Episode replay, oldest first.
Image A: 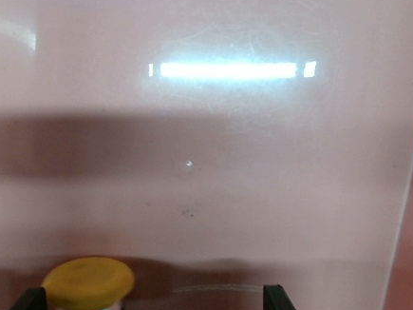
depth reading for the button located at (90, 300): 5.5 inches.
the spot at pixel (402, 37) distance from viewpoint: 6.7 inches.
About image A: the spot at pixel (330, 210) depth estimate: 7.0 inches.
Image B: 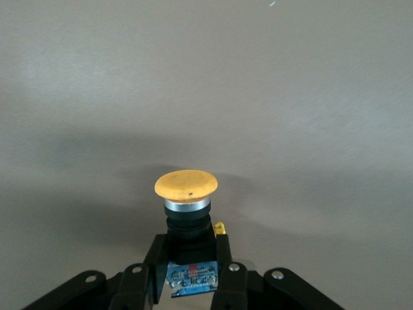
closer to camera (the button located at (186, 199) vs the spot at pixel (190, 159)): The button located at (186, 199).
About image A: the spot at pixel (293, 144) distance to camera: 6.8 inches.
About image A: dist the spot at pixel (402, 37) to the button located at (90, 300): 6.8 inches.
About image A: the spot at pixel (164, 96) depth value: 6.5 inches.
